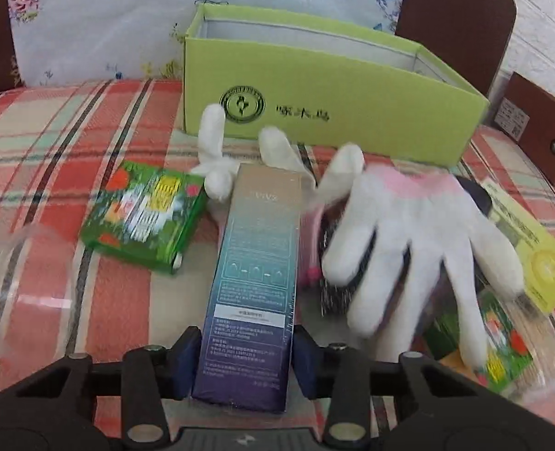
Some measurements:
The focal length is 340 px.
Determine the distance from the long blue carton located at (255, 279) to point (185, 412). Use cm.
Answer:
6.9
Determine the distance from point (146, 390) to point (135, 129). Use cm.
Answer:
25.5
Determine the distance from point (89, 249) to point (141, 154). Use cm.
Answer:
9.7
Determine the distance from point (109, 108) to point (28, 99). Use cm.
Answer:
12.4
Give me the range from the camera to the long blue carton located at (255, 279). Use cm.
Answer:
14.8
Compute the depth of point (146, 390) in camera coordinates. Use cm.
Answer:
7.1
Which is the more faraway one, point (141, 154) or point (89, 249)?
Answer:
point (141, 154)
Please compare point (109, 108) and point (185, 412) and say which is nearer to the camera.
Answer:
point (185, 412)
